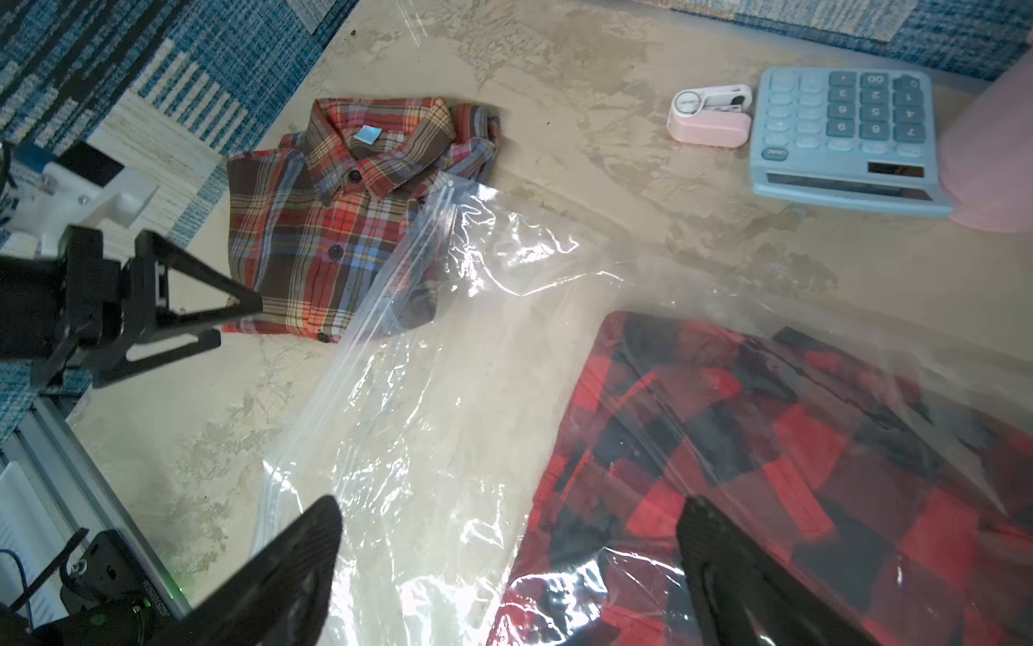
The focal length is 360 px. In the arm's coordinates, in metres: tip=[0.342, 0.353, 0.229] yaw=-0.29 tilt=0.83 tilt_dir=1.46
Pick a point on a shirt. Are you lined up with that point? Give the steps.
Shirt: pixel (324, 196)
Where the gripper would land if it went straight down: (562, 485)
Gap right in the image ~ -0.226 m
Gap up in the image ~ 0.250 m
Image right, in the arm's axes = (cos(yaw), sin(yaw)) = (cos(-0.29), sin(-0.29)) = (0.958, -0.286)
Image up, in the arm's axes = (-sin(yaw), cos(yaw)) = (0.286, 0.958)
Move = gap right * image right + gap up * image up = -0.226 * (0.958, -0.286) + 0.250 * (0.286, 0.958) = (-0.145, 0.304) m
New position = tip + move = (0.342, 0.353) + (-0.145, 0.304) = (0.197, 0.657) m
Length of the move = sqrt((-0.145)**2 + 0.304**2) = 0.337 m
Lined up (within 0.02 m)? 0.337 >= 0.02, so no
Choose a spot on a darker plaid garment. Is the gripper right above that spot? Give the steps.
Darker plaid garment: pixel (712, 436)
Where the gripper would land if it went straight down: (562, 485)
Gap right in the image ~ 0.104 m
Gap up in the image ~ 0.031 m
Image right, in the arm's axes = (cos(yaw), sin(yaw)) = (cos(-0.29), sin(-0.29)) = (0.958, -0.286)
Image up, in the arm's axes = (-sin(yaw), cos(yaw)) = (0.286, 0.958)
Move = gap right * image right + gap up * image up = 0.104 * (0.958, -0.286) + 0.031 * (0.286, 0.958) = (0.108, 0.000) m
New position = tip + move = (0.342, 0.353) + (0.108, 0.000) = (0.450, 0.353) m
Length of the move = sqrt(0.108**2 + 0.000**2) = 0.108 m
Lined up (within 0.02 m)? 0.108 >= 0.02, so no
